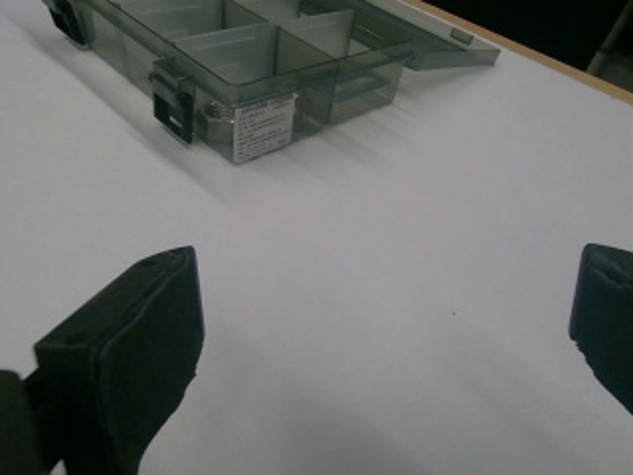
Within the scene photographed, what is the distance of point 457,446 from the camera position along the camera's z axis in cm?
12.6

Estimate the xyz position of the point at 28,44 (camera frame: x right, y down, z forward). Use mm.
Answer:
(-169, -114, 265)

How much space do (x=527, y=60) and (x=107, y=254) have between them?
38.0 centimetres

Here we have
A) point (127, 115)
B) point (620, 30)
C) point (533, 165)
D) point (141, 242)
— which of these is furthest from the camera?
point (620, 30)

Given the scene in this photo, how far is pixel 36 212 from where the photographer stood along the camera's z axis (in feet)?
0.564

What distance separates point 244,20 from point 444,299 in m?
0.193

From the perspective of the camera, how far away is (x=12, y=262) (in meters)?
0.155

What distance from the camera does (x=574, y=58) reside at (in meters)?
1.377

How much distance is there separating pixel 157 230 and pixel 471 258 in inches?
5.17

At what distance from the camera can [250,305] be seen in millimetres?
153

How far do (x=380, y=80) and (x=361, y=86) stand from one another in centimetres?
1.7

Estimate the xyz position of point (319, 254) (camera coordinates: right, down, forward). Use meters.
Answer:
(0.002, 0.007, 0.175)

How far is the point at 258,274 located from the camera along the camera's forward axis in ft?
0.537

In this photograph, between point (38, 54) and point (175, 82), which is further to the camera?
point (38, 54)

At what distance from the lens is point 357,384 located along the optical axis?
5.37 inches

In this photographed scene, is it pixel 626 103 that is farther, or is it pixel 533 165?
pixel 626 103

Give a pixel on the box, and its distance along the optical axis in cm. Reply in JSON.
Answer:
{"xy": [238, 68], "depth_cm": 23.3}

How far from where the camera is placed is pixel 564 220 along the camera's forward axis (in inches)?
8.49
